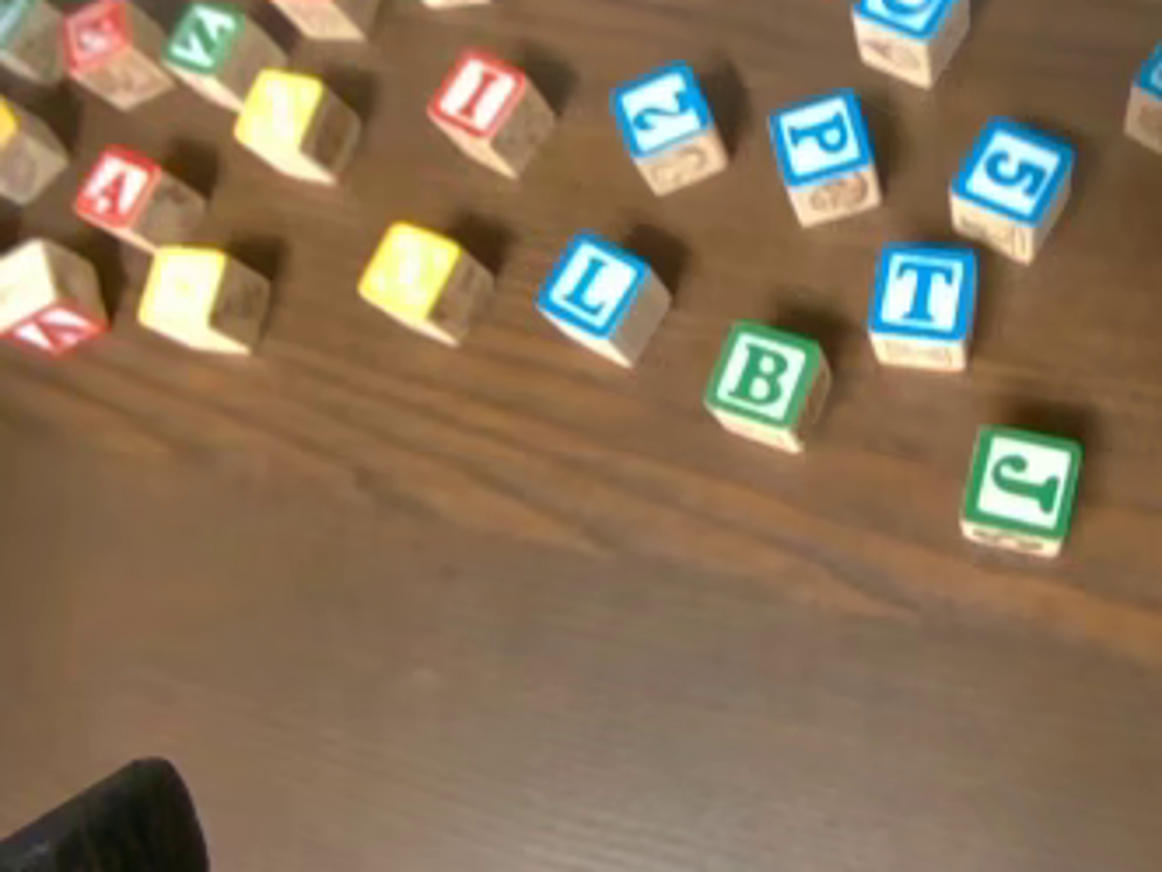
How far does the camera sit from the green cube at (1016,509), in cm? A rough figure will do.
33

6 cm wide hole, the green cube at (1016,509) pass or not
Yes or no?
Yes.

